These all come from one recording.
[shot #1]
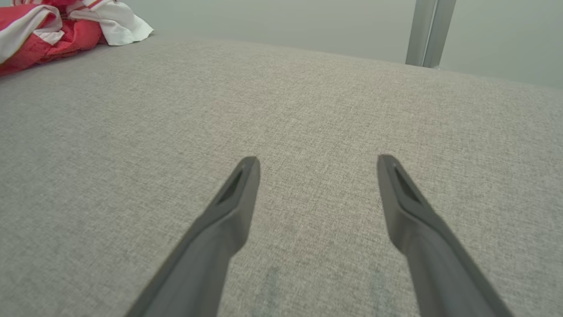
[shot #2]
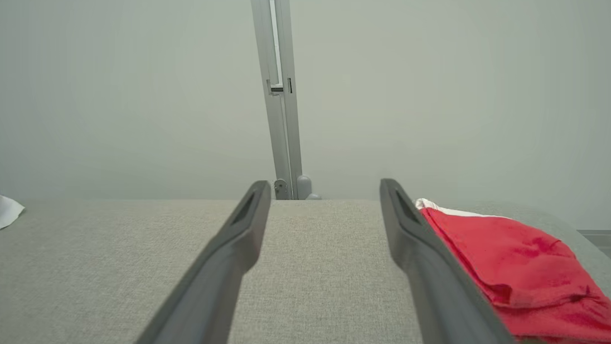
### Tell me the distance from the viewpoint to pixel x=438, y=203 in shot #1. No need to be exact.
16 cm.

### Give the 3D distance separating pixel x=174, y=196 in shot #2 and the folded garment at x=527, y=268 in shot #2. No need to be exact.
74 cm.

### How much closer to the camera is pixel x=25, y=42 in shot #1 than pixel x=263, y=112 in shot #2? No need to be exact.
29 cm.

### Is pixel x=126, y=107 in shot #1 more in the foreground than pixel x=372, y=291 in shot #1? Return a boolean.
False

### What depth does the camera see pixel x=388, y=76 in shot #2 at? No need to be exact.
57 cm.

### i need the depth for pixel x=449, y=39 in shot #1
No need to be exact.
50 cm.

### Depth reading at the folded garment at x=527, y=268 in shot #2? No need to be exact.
22 cm.

